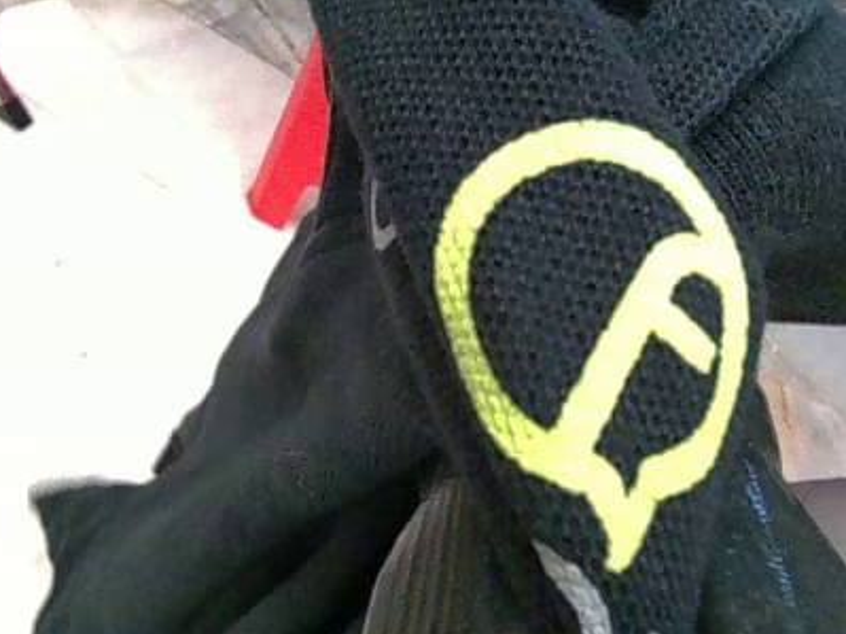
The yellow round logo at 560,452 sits 5.7 centimeters from the camera.
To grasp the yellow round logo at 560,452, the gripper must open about 2.6 centimeters.
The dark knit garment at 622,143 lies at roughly 6.0 centimeters from the camera.
